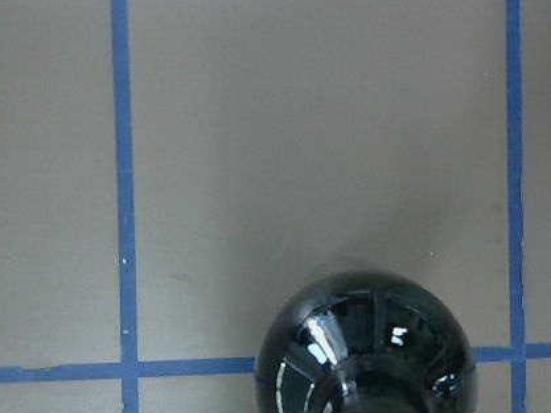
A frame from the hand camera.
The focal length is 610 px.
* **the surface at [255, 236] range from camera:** 0.38 meters
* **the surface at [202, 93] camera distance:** 0.39 meters
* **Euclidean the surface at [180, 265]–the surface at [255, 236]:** 0.05 meters
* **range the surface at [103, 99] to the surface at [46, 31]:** 0.05 meters
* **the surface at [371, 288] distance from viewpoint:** 0.18 meters
